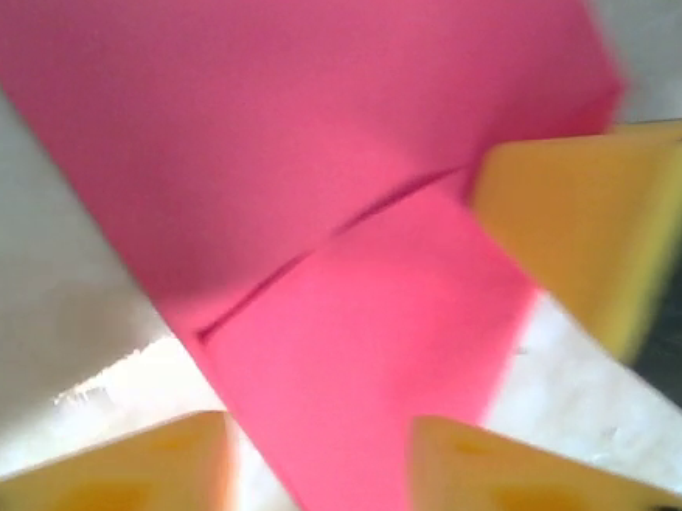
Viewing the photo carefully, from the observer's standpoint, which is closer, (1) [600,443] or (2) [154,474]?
(2) [154,474]

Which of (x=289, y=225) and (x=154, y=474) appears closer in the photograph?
(x=154, y=474)

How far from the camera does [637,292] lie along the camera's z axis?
82mm

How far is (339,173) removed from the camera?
117 millimetres

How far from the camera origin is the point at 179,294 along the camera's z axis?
0.106 metres

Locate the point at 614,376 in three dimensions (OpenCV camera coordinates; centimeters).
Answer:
(9.2, 4.0, 21.1)

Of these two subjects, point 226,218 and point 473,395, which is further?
point 473,395

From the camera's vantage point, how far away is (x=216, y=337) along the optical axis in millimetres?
113

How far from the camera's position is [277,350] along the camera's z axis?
0.122 meters

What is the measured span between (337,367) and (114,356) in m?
0.049

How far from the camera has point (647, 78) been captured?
0.168 meters

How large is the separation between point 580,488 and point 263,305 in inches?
2.54

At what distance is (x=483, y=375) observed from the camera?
16.5cm

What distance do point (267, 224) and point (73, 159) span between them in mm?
36

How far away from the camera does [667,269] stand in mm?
80

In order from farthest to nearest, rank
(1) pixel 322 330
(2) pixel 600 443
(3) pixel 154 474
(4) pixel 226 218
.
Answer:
(2) pixel 600 443 > (1) pixel 322 330 > (4) pixel 226 218 > (3) pixel 154 474

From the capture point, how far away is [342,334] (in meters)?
0.131

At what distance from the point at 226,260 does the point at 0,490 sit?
0.052 m

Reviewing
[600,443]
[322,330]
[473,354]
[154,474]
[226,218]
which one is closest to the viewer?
[154,474]

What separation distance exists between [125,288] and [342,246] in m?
0.043

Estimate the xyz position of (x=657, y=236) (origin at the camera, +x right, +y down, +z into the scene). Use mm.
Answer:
(40, -2, 79)

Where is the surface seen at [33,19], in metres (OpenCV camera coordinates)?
(-0.042, -0.032, 0.079)

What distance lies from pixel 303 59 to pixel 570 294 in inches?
2.29
